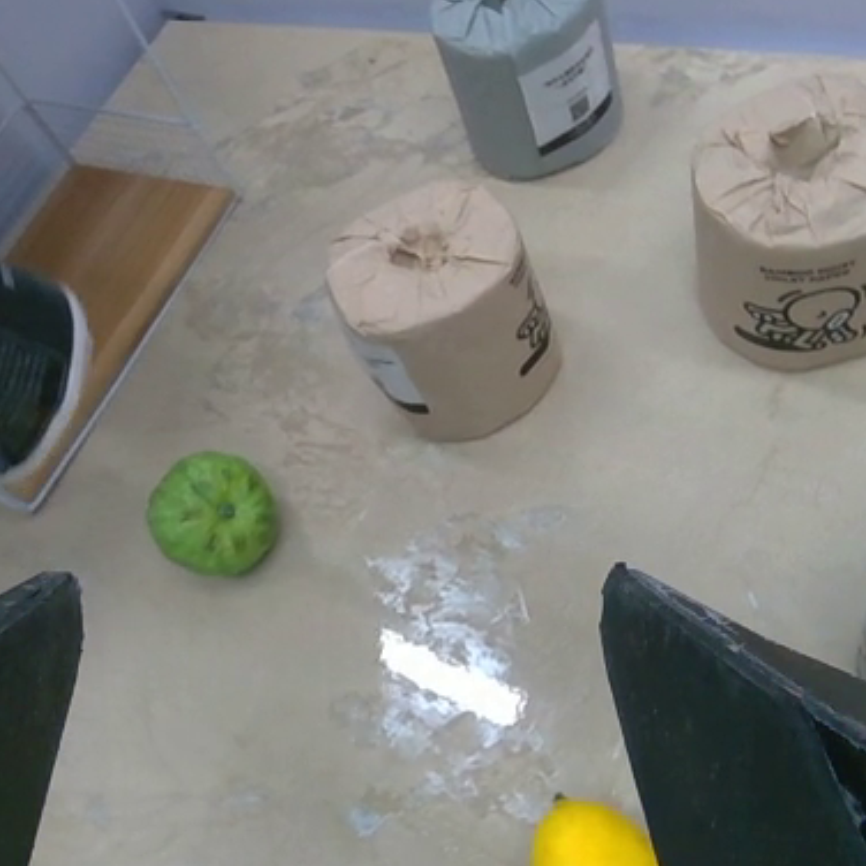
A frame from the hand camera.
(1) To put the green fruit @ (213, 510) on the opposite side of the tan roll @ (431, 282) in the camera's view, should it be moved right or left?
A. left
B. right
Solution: B.
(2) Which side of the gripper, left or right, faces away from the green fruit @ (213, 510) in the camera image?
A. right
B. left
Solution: A.
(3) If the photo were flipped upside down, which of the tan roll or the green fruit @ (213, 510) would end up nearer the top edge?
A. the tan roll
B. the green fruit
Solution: B.
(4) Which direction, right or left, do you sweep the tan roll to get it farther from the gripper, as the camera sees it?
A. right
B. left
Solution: A.
